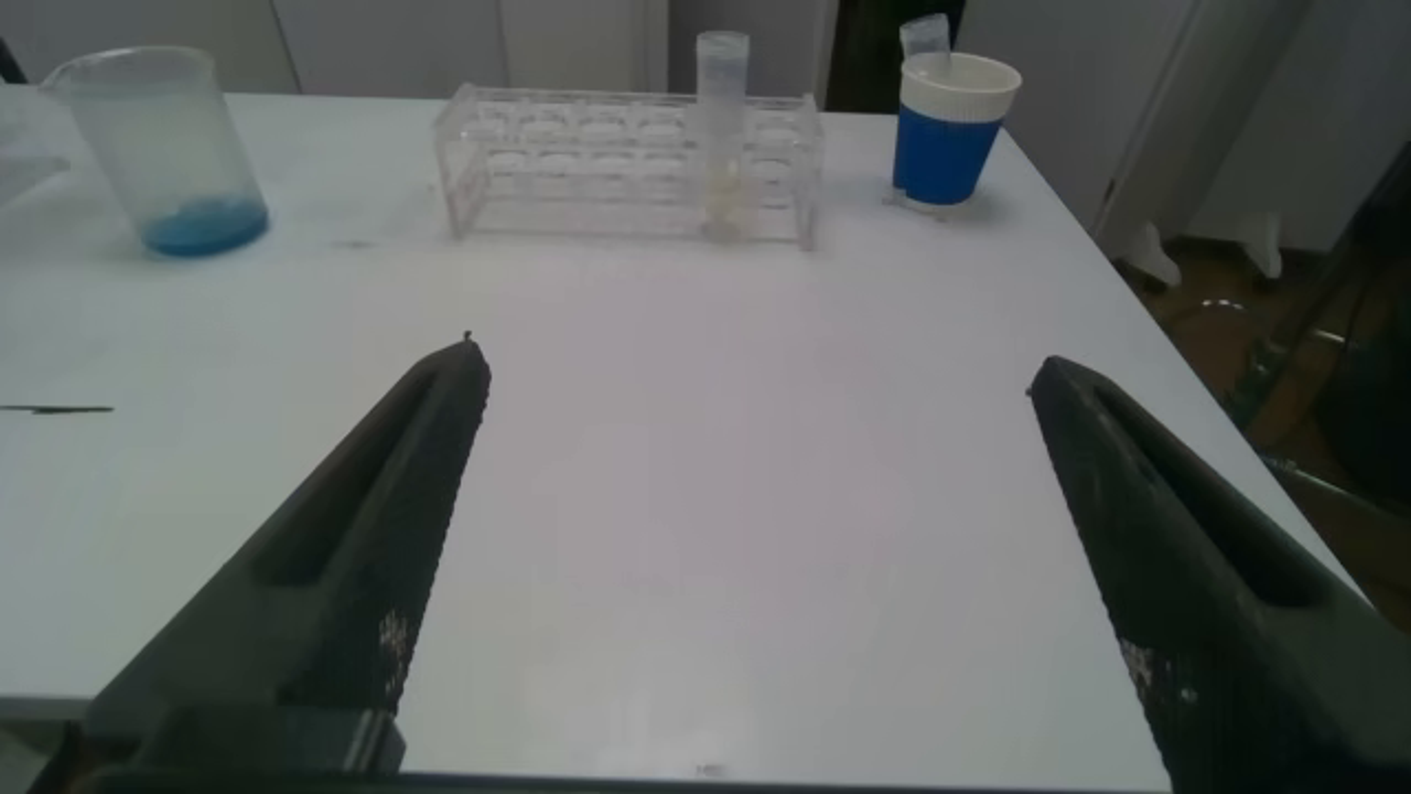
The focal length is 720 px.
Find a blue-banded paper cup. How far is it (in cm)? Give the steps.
Pixel: (957, 98)
Edges: (949, 204), (963, 52)
Apparent size = √((963 − 949)² + (204 − 52)²) = 153 px
Actual size ≈ 10.5 cm
Distance = focal length × actual size / apparent size = 720 × 10.5 / 153 = 49.4 cm
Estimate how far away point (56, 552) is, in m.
0.287
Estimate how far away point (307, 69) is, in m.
1.325
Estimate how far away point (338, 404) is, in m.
0.352
